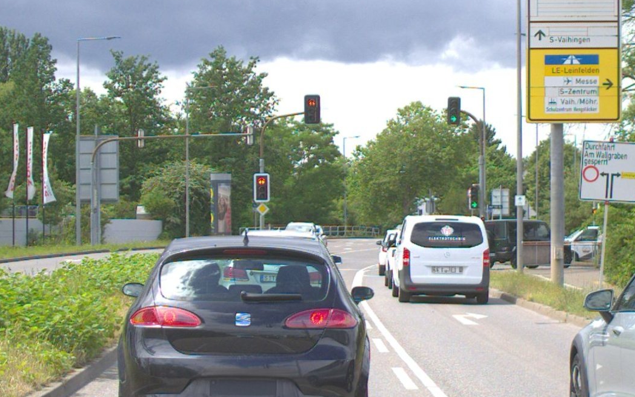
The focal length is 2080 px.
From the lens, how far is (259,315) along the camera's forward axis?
1335cm

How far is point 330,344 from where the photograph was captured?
13525mm

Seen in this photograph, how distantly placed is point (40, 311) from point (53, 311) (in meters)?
0.27

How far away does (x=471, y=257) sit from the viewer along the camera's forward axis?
140 ft

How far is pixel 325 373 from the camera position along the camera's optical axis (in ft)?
43.8

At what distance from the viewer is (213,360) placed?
1330 centimetres

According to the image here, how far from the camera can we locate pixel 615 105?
1935 inches

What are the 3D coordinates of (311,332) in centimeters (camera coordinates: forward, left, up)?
(1346, 4, -86)

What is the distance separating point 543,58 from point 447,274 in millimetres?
8267

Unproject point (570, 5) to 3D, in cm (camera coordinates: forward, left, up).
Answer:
(4928, -598, 452)

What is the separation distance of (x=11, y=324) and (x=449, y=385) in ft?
14.0

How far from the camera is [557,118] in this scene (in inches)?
1940

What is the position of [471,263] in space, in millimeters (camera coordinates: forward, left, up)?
(42660, -3161, -1317)

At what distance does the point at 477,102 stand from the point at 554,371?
51143mm

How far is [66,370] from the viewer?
1806cm

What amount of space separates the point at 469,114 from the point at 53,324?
53453 mm

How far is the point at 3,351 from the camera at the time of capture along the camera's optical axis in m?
18.2
